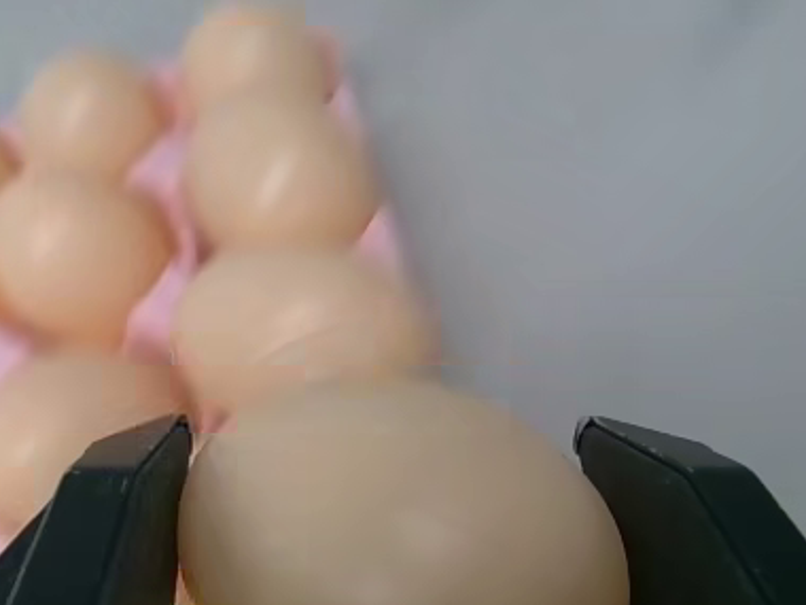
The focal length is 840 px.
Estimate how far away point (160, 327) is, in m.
0.166
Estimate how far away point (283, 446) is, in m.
0.087
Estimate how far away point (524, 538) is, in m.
0.078
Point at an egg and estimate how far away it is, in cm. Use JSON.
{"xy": [406, 569], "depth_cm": 7.7}
